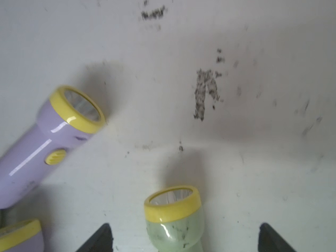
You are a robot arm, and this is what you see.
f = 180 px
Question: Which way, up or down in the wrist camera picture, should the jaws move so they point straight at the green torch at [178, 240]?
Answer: Down.

